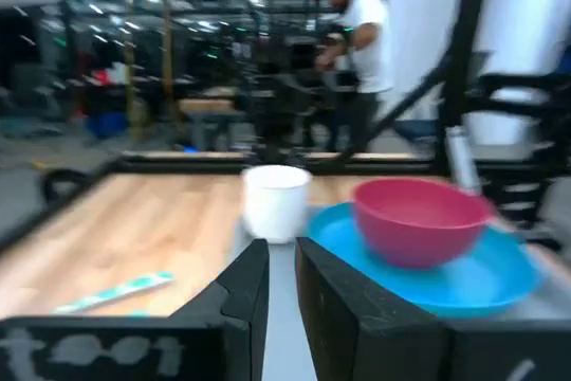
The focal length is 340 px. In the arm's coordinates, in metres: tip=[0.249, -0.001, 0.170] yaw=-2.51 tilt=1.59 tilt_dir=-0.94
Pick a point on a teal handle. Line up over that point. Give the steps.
Teal handle: pixel (120, 291)
Spot straight below the gripper: below the picture
Gap right in the picture: about -0.158 m
Gap up in the picture: about 0.218 m
Picture right, in the arm's axes = (cos(yaw), sin(yaw)) = (cos(-2.51), sin(-2.51)) = (-0.807, -0.590)
Picture up, in the arm's axes = (-sin(yaw), cos(yaw)) = (0.590, -0.807)
Move = gap right * picture right + gap up * picture up = -0.158 * (-0.807, -0.590) + 0.218 * (0.590, -0.807) = (0.256, -0.083) m
Target = tip + move = (0.249, -0.001) + (0.256, -0.083) = (0.505, -0.084) m
Length of the move = sqrt(0.256^2 + (-0.083)^2) = 0.269 m
Lined up before moving (within 0.02 m)? 0.269 >= 0.02, so no
